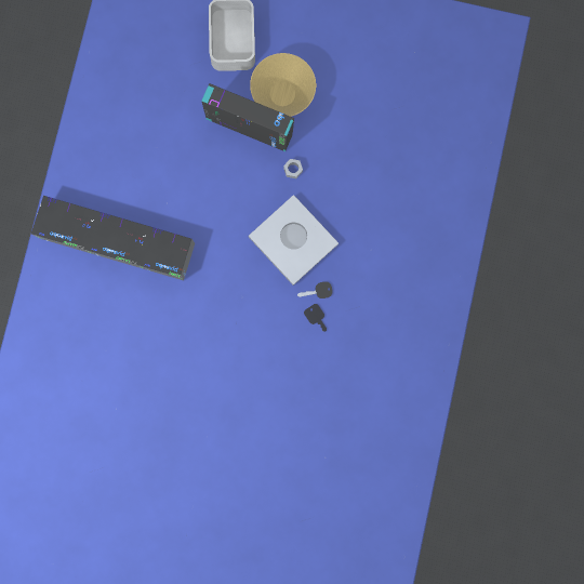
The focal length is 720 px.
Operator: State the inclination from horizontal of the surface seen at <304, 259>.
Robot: 0 deg
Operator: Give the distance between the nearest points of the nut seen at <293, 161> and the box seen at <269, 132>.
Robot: 1.6 cm
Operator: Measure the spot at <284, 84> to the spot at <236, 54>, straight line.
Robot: 9.0 cm
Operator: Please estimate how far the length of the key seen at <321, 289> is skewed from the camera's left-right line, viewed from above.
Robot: 11 deg
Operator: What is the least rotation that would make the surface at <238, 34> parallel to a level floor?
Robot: 0 deg
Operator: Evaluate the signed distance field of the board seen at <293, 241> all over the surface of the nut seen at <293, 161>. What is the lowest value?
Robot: 2.8 cm
